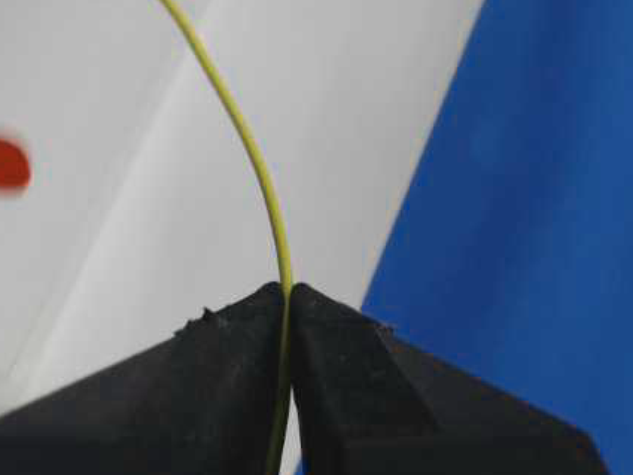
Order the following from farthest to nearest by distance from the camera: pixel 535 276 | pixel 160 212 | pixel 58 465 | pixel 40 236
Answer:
pixel 535 276 → pixel 160 212 → pixel 40 236 → pixel 58 465

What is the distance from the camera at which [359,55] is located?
0.978 ft

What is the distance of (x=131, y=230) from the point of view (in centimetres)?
27.0

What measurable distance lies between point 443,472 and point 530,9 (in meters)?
0.277

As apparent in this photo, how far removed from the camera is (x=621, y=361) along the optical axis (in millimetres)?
324

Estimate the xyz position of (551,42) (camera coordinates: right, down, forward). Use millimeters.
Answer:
(79, -66, 327)

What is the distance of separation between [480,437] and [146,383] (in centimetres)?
3.4

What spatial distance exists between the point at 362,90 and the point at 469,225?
5.7 centimetres

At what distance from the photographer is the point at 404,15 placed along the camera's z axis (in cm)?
30.4

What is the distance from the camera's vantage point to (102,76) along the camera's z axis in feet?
0.828

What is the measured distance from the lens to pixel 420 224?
308mm

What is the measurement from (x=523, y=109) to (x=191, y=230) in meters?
0.123

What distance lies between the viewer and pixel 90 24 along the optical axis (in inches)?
9.93

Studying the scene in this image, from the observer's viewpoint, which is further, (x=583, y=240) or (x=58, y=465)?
(x=583, y=240)

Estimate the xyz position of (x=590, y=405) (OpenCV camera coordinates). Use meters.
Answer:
(0.091, 0.056, 0.318)

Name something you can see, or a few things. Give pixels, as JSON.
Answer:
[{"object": "solder", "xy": [247, 148]}]

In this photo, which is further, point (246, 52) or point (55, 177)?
point (246, 52)

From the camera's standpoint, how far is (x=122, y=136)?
0.832ft
